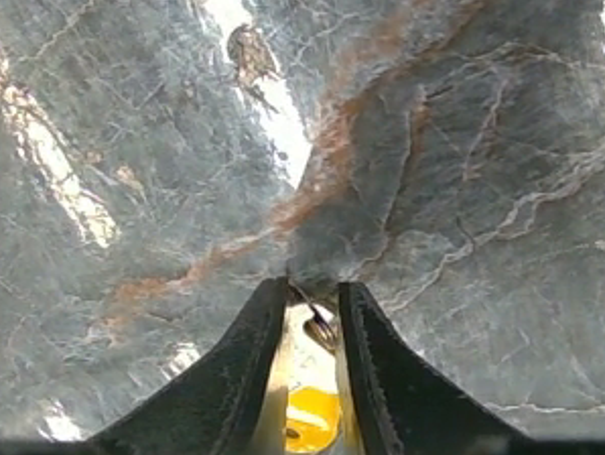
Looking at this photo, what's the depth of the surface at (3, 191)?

16.6 cm.

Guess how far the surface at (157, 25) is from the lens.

13.4 cm.

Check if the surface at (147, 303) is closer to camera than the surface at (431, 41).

Nope.

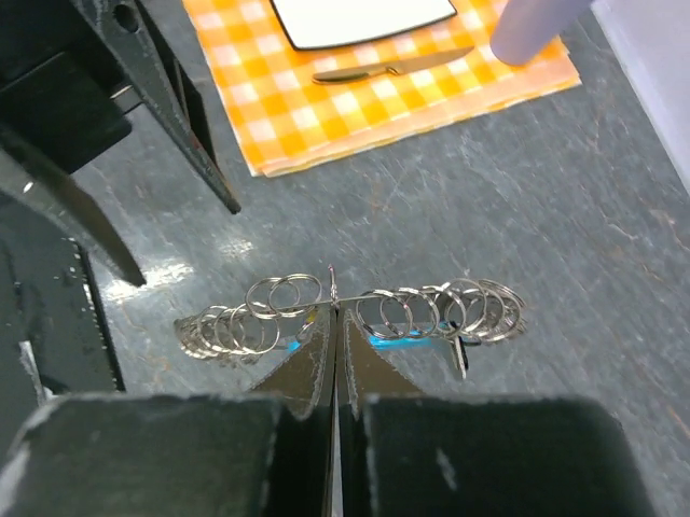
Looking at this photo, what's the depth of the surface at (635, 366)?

47.7 cm.

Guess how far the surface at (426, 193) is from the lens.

48.5 cm.

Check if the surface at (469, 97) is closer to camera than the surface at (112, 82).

Nope.

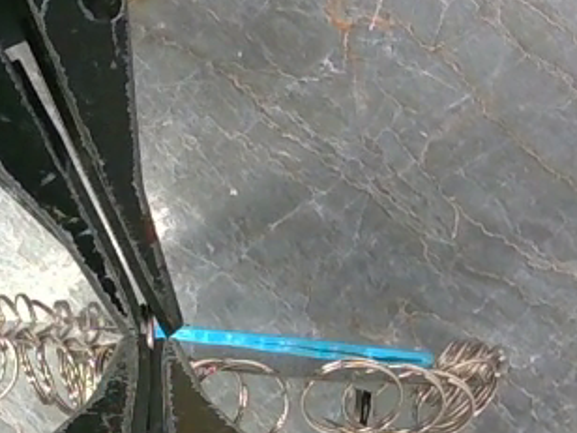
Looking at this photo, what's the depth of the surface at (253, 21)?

33.4 cm.

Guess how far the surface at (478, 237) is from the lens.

31.3 cm.

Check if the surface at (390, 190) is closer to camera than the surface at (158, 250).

Nope.

